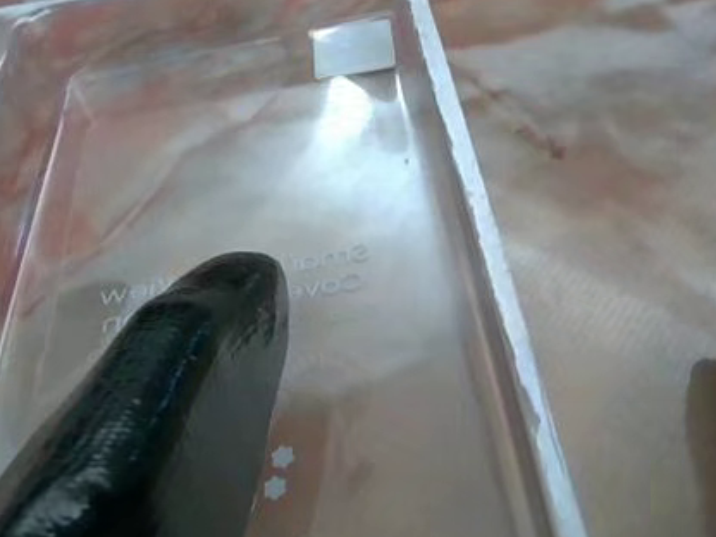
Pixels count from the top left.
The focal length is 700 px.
The distance separating the tray at 207,219 and the point at 623,284 is roughly 3.2 inches.
The distance from the point at 482,381 to the point at 30,419 is 3.0 inches.
Taking depth into account, the point at 663,305 and the point at 98,159 are 4.9 inches apart.
The z-distance from the camera to the tray at 207,219 is 5.8 inches.
The point at 98,159 sits 6.5 inches from the camera.
Between the point at 152,105 and the point at 482,381, the one closer to the camera is the point at 482,381.
